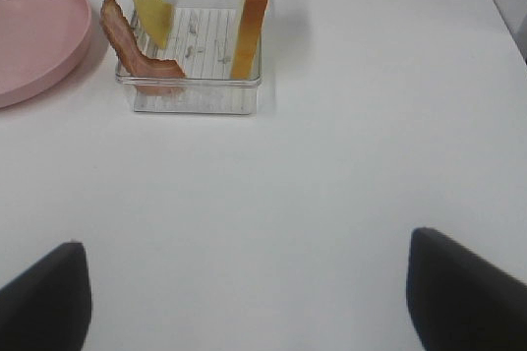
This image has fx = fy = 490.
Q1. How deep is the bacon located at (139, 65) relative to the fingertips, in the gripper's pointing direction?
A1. 35.4 cm from the fingertips.

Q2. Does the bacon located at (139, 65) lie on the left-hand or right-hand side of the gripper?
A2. My answer: left.

